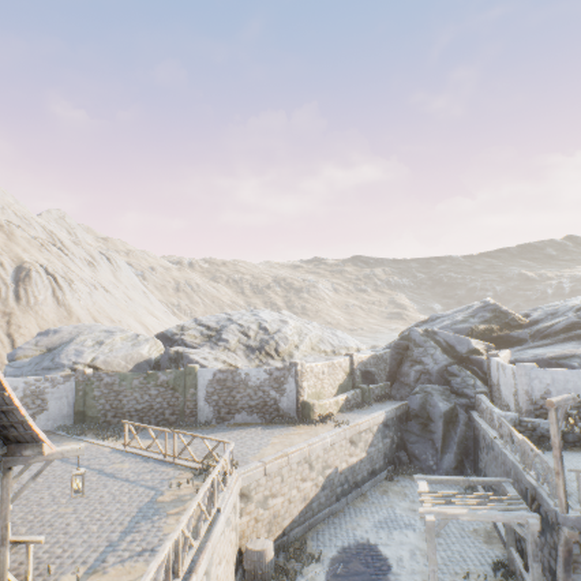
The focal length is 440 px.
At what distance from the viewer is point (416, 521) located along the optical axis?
63.7 feet

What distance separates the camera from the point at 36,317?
4814cm

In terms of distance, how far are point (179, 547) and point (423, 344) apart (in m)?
23.7

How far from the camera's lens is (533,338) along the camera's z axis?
32430 mm

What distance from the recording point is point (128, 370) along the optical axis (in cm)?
2807

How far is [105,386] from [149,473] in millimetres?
9929

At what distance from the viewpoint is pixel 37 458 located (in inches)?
372

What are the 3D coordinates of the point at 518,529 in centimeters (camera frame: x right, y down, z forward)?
(644, 672, 1265)

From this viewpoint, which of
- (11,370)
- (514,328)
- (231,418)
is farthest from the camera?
(514,328)

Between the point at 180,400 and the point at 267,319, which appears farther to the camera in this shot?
the point at 267,319

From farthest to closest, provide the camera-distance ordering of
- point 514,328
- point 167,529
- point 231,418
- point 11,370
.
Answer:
point 514,328 > point 11,370 > point 231,418 > point 167,529

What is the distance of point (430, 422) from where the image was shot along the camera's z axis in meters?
26.2

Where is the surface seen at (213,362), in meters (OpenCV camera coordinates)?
(-4.88, 4.53, 28.14)

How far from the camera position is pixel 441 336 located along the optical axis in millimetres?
30342

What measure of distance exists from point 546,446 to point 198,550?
14.2 m

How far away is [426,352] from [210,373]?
47.0 ft

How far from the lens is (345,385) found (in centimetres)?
2884

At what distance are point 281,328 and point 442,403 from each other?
14.3 metres

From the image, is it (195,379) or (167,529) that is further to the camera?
(195,379)

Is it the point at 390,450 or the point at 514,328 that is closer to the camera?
the point at 390,450

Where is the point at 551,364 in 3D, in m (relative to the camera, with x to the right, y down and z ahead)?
(15.73, 4.46, 26.38)

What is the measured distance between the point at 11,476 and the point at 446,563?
14.4m

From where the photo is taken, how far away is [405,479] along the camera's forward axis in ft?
80.2
